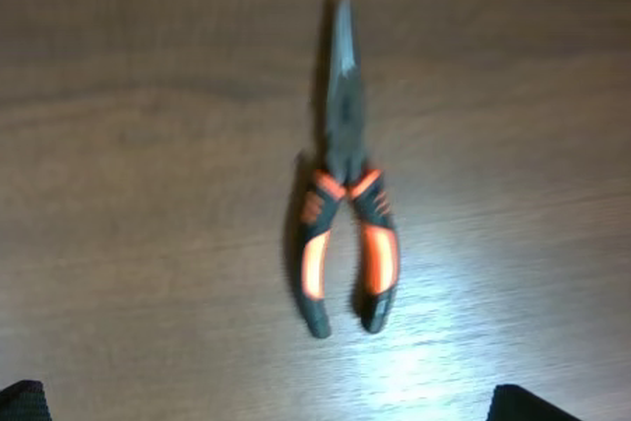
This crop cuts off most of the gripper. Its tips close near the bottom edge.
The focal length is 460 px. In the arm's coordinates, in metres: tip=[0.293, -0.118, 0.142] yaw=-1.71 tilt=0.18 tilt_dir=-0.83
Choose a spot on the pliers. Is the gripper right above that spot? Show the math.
Pliers: pixel (347, 176)
Where the gripper would land: (235, 225)
Offset right in the picture ≈ 0.054 m
Offset up in the picture ≈ 0.027 m
Picture right, in the arm's axes = (cos(yaw), sin(yaw)) = (cos(-1.71), sin(-1.71)) = (-0.139, -0.990)
Picture up, in the arm's axes = (-sin(yaw), cos(yaw)) = (0.990, -0.139)
Move = offset right * picture right + offset up * picture up = 0.054 * (-0.139, -0.990) + 0.027 * (0.990, -0.139) = (0.019, -0.057) m
Target = tip + move = (0.293, -0.118) + (0.019, -0.057) = (0.312, -0.175) m
Length of the move = sqrt(0.019^2 + (-0.057)^2) = 0.060 m
Lined up (within 0.02 m)? 0.060 >= 0.02, so no
